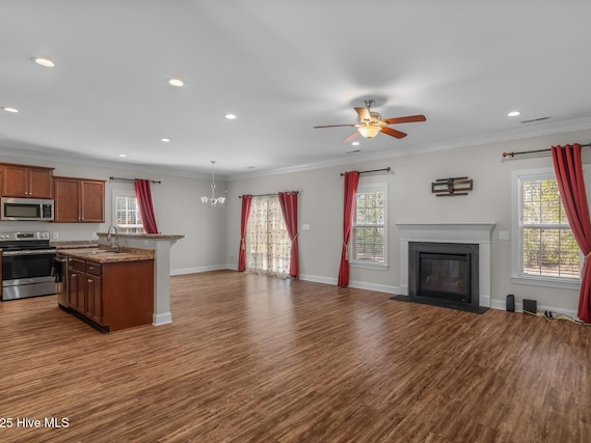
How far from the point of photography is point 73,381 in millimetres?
2972

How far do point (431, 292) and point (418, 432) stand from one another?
417 centimetres

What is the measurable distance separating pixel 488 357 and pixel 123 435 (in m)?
3.34

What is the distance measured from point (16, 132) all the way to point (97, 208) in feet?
7.81

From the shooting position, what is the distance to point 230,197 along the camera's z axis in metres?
10.4

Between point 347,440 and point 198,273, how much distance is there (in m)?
7.94

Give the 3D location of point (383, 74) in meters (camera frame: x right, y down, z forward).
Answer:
(0.88, -1.46, 3.28)

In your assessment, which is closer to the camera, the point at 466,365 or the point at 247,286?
the point at 466,365

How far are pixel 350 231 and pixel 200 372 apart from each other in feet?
15.6

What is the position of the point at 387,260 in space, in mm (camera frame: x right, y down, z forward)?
(1870, 795, 6692)

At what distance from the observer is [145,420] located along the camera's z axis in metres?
2.36

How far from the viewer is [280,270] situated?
29.2 feet

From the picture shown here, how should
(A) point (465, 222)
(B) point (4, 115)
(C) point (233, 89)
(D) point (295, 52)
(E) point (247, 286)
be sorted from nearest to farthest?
(D) point (295, 52), (C) point (233, 89), (B) point (4, 115), (A) point (465, 222), (E) point (247, 286)

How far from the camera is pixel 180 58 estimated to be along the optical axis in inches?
119

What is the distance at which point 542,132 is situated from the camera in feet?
16.2

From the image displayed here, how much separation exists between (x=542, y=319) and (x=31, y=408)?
19.4 feet

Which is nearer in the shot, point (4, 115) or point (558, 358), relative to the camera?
point (558, 358)

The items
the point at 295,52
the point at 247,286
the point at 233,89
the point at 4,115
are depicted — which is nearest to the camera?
the point at 295,52

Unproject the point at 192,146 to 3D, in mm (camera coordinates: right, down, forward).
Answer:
(-1967, -1436, 6479)

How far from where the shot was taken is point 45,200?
681 cm

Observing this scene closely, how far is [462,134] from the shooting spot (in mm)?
5434

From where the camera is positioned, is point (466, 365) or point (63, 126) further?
point (63, 126)

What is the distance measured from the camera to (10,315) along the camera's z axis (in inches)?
201
